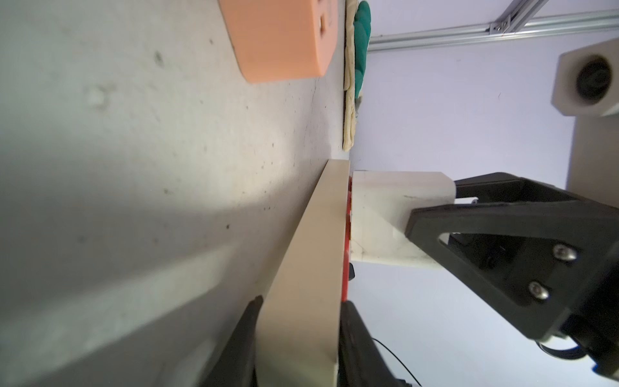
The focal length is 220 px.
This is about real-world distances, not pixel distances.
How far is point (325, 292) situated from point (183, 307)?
0.185 ft

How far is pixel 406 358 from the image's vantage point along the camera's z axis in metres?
0.66

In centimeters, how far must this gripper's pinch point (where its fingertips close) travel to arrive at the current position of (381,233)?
8.9

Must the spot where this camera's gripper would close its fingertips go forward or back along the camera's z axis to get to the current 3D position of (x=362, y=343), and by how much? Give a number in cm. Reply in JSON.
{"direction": "back", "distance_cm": 2.7}

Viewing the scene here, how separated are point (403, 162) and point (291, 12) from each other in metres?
0.69

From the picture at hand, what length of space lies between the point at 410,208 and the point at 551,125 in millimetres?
753

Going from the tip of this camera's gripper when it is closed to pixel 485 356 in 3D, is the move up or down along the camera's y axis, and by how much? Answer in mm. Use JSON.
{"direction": "down", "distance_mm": 385}

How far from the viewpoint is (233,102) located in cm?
7.5

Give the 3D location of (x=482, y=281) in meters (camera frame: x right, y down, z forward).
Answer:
(0.099, 0.047, 0.121)

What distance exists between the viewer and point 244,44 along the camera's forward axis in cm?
7.3

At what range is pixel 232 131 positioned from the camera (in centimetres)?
7.6

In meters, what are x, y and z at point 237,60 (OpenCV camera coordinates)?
(-0.023, -0.042, 0.075)

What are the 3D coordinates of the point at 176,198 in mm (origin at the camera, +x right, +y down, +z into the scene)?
(-33, 2, 56)

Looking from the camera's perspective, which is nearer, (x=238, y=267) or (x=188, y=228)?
(x=188, y=228)

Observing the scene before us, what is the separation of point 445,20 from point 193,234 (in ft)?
2.66

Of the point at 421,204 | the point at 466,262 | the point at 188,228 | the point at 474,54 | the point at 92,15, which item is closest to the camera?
the point at 92,15

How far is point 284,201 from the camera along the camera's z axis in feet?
0.43

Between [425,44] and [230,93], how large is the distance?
798mm

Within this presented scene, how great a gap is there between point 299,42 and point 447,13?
72.9cm

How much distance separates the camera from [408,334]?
2.173ft

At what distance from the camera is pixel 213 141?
0.220 ft

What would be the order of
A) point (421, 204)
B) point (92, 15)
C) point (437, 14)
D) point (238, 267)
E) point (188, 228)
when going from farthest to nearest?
point (437, 14)
point (421, 204)
point (238, 267)
point (188, 228)
point (92, 15)

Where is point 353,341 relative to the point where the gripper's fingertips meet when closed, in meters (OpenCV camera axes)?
(0.016, -0.006, -0.026)

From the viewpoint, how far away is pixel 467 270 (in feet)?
0.40

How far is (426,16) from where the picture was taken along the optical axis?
0.58m

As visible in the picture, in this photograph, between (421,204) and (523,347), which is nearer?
(421,204)

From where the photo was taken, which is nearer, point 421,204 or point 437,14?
point 421,204
